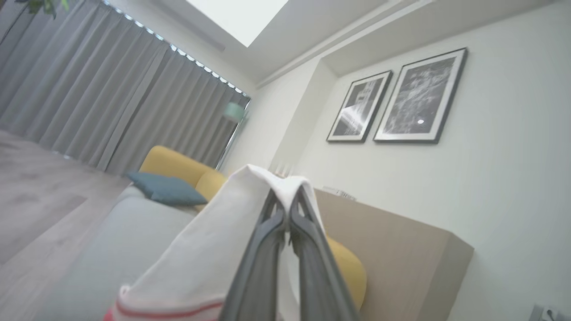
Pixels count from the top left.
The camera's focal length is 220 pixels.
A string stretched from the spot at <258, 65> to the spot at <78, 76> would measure two hundred thirty-eight centimetres.
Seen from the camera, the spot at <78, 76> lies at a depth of two hundred seventy centimetres.
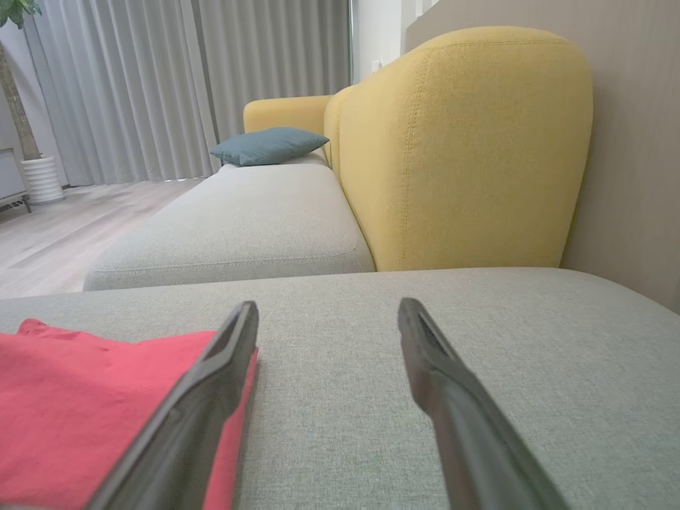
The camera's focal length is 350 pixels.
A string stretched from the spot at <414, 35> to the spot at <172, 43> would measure two hundred seventy-one centimetres.
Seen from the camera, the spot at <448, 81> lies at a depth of fifty-one centimetres.
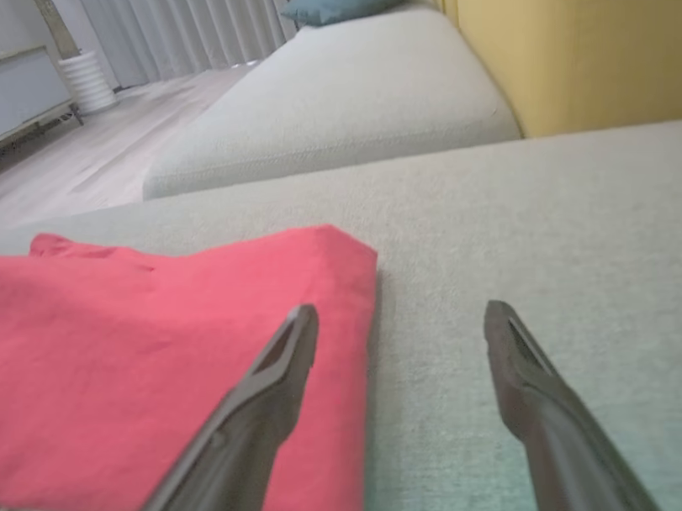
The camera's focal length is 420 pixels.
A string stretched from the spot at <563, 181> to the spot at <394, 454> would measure twenty-one centimetres.
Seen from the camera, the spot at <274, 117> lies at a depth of sixty-four centimetres.
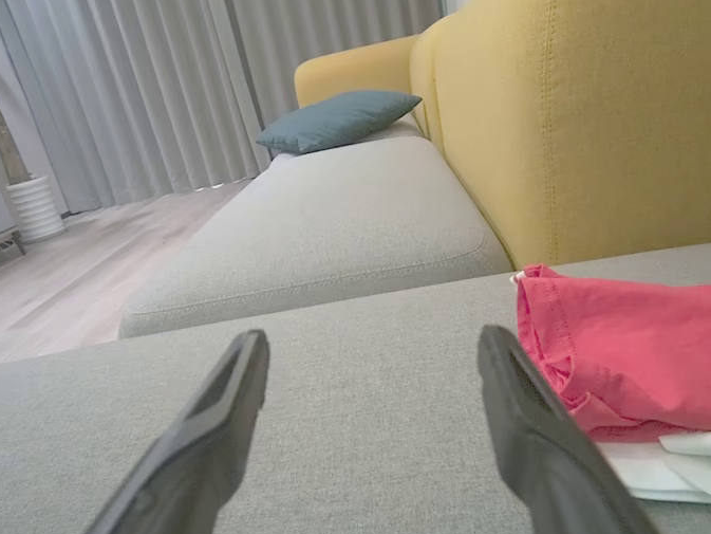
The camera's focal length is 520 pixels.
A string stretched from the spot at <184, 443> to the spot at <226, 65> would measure three hundred ninety-three centimetres.
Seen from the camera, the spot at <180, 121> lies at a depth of three hundred eighty centimetres.
